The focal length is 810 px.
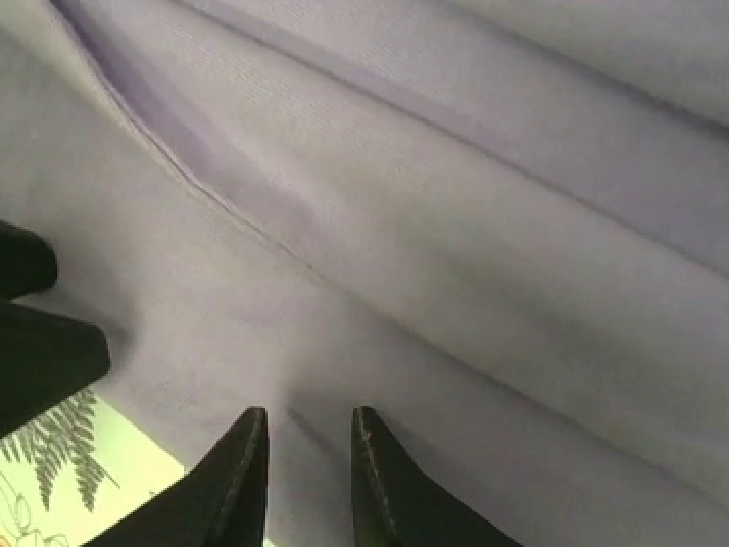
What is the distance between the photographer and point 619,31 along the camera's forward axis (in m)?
0.12

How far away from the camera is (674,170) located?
0.382 feet

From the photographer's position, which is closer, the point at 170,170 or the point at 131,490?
the point at 170,170

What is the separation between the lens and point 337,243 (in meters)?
0.14

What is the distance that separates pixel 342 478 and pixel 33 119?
0.361ft

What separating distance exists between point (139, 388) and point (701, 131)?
130 mm

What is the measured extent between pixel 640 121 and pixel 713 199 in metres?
0.01

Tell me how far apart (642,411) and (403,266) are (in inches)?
1.75

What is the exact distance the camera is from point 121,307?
0.18 metres

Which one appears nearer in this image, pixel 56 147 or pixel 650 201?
pixel 650 201

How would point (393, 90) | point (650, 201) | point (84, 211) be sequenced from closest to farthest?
point (650, 201)
point (393, 90)
point (84, 211)

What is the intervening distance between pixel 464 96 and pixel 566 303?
1.46 inches

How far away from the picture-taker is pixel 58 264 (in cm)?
18.7

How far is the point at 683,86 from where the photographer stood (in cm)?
11.3

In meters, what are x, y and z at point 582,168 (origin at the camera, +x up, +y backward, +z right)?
(0.016, -0.124, 0.033)

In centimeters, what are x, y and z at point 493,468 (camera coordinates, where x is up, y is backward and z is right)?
(-3.4, -14.1, 2.2)

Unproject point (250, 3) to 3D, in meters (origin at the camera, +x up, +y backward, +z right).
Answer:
(0.050, -0.151, -0.021)

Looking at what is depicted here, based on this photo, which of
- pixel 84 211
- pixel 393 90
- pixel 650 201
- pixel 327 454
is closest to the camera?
pixel 650 201

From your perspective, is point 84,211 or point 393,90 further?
point 84,211

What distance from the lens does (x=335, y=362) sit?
0.506ft

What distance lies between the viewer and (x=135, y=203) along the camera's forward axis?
0.568ft

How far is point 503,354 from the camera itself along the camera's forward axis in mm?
133

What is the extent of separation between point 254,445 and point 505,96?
6.7 cm
